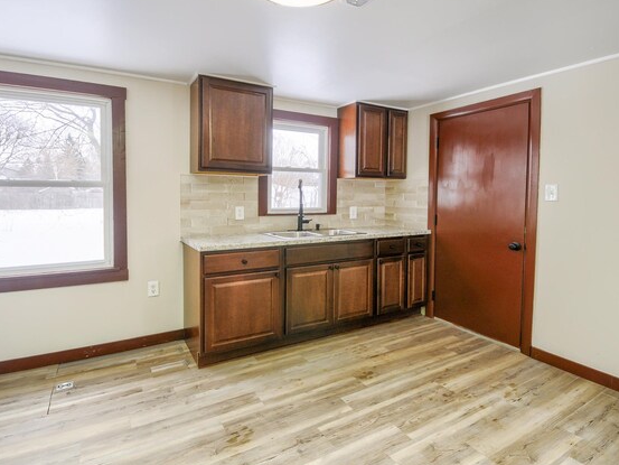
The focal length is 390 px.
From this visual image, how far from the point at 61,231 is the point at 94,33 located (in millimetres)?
1427

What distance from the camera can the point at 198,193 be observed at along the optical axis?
332cm

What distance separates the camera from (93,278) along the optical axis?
2960 mm

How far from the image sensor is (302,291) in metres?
3.20

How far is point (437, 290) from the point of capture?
12.8ft

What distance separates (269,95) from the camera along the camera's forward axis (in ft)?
10.5

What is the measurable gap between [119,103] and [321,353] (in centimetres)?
247

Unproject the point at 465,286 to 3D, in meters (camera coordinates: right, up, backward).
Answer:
(1.44, -0.50, -3.58)

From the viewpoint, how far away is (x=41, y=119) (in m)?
2.78

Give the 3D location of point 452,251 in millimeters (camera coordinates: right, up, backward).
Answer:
(1367, -181, -3685)

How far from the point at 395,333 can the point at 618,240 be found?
183 centimetres

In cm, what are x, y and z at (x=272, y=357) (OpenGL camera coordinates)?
(-28, -96, -301)

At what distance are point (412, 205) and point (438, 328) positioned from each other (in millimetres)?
1271

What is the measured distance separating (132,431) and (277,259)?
145cm

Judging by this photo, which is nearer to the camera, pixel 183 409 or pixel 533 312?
pixel 183 409

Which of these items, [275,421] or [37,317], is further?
[37,317]

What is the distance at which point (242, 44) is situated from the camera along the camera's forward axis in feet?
7.92

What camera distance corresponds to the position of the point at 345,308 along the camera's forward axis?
344 centimetres

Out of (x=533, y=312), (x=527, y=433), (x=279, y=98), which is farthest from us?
(x=279, y=98)

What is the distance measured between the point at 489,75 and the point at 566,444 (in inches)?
97.7

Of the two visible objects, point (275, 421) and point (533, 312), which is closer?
point (275, 421)

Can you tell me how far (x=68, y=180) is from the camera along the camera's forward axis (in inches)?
113

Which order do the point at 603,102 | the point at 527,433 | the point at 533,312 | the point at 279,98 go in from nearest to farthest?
the point at 527,433 → the point at 603,102 → the point at 533,312 → the point at 279,98
